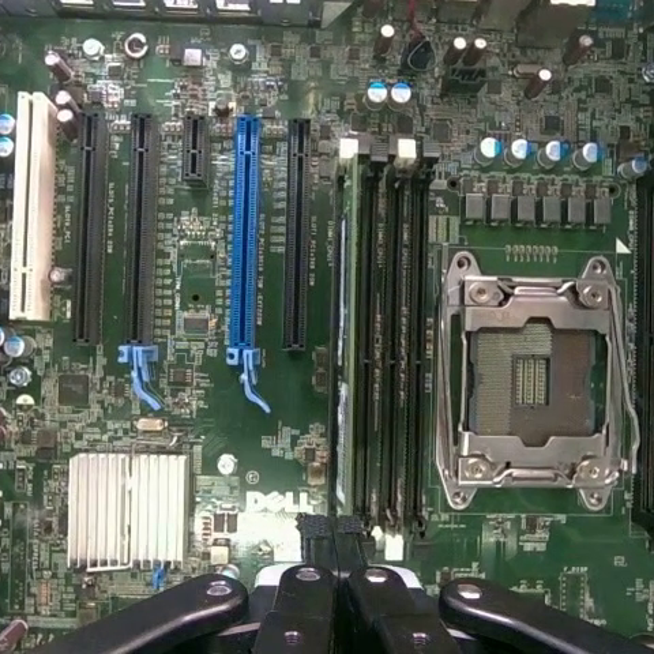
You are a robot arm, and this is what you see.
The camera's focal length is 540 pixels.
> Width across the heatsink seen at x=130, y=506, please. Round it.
5 centimetres
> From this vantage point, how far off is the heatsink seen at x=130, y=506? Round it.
20 centimetres
